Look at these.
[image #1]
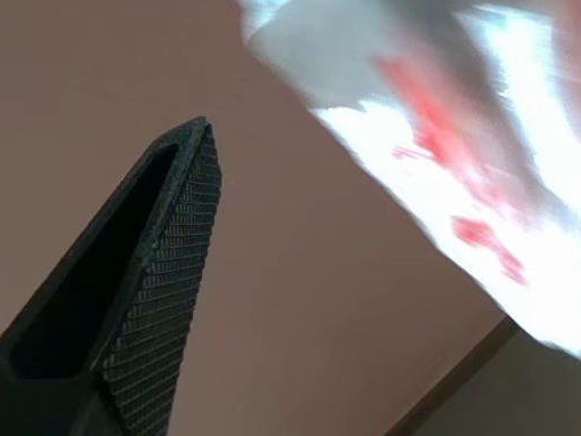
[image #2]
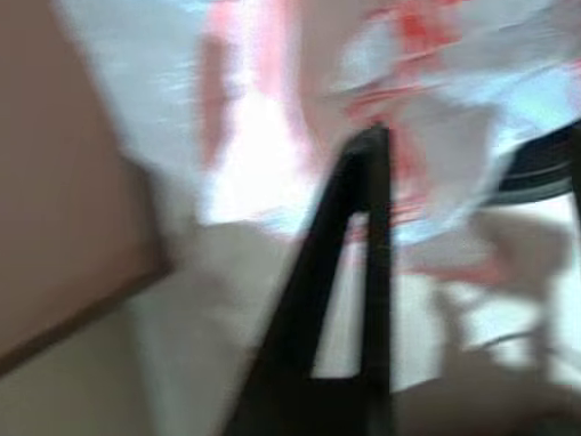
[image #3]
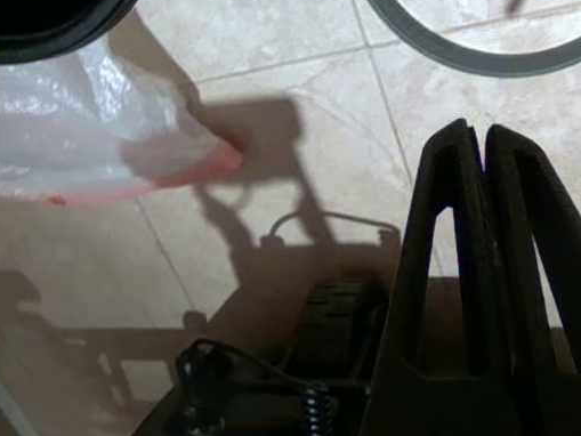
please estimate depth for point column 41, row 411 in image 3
44.4 inches or so.
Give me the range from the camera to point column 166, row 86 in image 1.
That's 30.0 inches.
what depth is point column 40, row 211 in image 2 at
About 33.0 inches.
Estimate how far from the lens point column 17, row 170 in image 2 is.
Somewhere near 31.7 inches.
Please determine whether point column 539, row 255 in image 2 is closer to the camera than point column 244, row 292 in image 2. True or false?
true
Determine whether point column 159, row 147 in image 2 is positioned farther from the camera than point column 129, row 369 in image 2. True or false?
false
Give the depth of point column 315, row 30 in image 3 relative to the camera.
That's 25.2 inches.
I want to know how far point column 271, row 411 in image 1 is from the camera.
Roughly 33.4 inches from the viewpoint.
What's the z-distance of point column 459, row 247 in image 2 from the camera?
Roughly 25.7 inches.
